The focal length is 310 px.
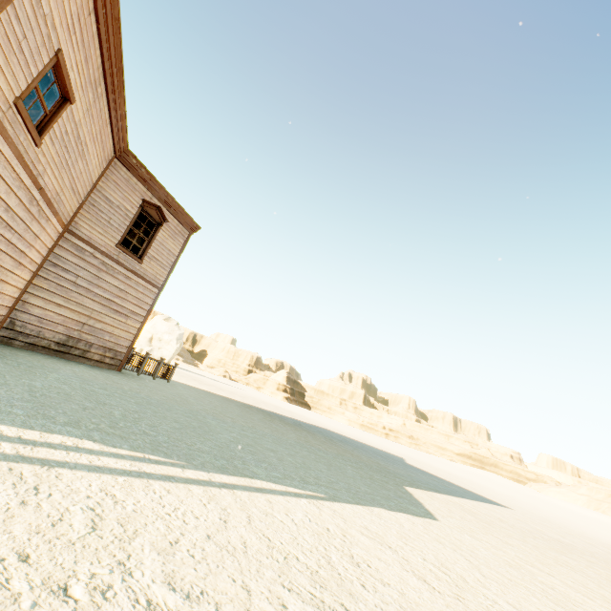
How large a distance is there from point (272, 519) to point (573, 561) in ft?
26.8

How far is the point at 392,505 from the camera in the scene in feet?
19.7

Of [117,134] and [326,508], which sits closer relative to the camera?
[326,508]

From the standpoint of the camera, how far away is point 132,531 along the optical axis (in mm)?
2184

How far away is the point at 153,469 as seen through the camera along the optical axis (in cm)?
346

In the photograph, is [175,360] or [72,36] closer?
[72,36]

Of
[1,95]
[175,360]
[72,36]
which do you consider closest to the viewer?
[1,95]

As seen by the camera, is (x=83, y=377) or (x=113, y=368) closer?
(x=83, y=377)

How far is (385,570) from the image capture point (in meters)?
3.02

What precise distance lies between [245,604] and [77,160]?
9995 millimetres

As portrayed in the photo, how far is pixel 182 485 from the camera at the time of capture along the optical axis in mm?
3311

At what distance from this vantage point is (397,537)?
415 centimetres

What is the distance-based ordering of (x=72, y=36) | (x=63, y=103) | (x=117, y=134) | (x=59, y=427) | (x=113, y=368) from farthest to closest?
(x=113, y=368) > (x=117, y=134) > (x=63, y=103) > (x=72, y=36) > (x=59, y=427)

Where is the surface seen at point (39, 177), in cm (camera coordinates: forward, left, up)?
(671, 584, 282)

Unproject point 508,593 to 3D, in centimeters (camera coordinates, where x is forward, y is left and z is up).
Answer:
(360, -239, -339)

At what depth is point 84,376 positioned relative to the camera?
8.05 meters

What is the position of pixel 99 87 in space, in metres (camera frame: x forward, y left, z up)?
(7.25, 4.88, 5.18)

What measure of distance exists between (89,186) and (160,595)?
36.3 ft

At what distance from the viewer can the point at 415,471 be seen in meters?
15.9

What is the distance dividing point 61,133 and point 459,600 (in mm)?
10231

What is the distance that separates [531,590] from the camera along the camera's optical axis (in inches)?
157

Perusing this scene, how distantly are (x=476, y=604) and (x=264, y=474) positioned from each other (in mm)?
3011

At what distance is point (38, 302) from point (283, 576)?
34.7ft
